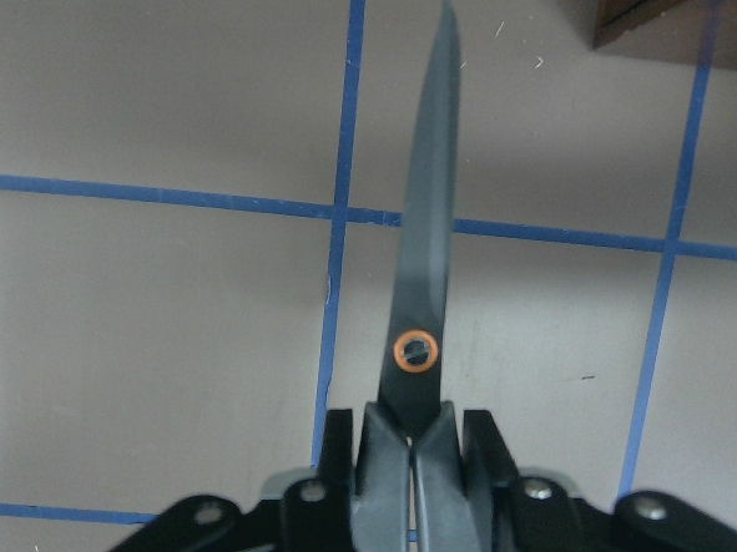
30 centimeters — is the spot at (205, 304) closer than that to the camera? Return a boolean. False
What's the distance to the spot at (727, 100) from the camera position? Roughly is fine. From the viewpoint of this photo, the spot at (727, 100) is 39 centimeters away.
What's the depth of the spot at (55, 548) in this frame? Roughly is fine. The spot at (55, 548) is at a depth of 43 centimeters.
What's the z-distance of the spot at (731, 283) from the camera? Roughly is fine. In camera coordinates, the spot at (731, 283) has a depth of 42 centimeters.
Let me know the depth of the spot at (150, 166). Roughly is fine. From the lens, the spot at (150, 166) is about 39 centimeters away.
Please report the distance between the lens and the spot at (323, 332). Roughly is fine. From the lens, the spot at (323, 332) is about 41 centimeters away.
